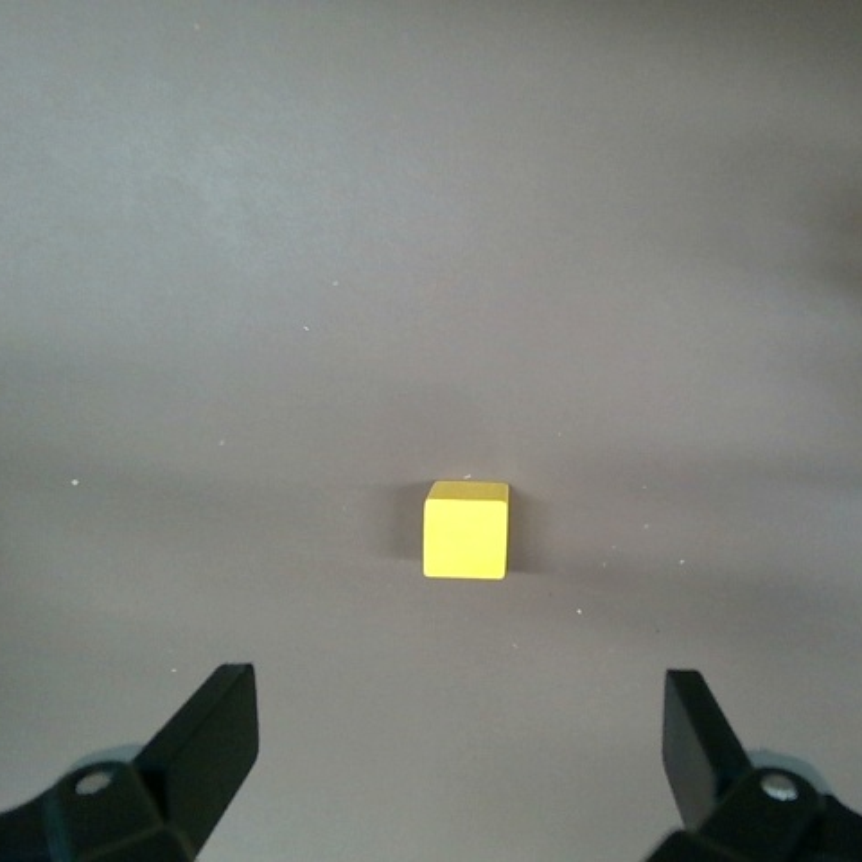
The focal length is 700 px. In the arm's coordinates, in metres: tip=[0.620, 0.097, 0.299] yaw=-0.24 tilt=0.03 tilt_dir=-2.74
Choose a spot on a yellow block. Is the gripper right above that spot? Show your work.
Yellow block: at (466, 532)
Spot straight below the gripper: (501, 464)
Offset right in the image ≈ -0.021 m
Offset up in the image ≈ -0.033 m
Image right, in the arm's axes = (cos(yaw), sin(yaw)) = (cos(-0.24), sin(-0.24)) = (0.971, -0.238)
Image up, in the arm's axes = (-sin(yaw), cos(yaw)) = (0.238, 0.971)
Move = offset right × image right + offset up × image up = -0.021 × (0.971, -0.238) + (-0.033) × (0.238, 0.971) = (-0.028, -0.027) m
Goal = tip + move = (0.620, 0.097) + (-0.028, -0.027) = (0.592, 0.070) m
Length of the move = √((-0.028)² + (-0.027)²) = 0.039 m
Lined up (within 0.02 m)? 0.039 ≥ 0.02, so no
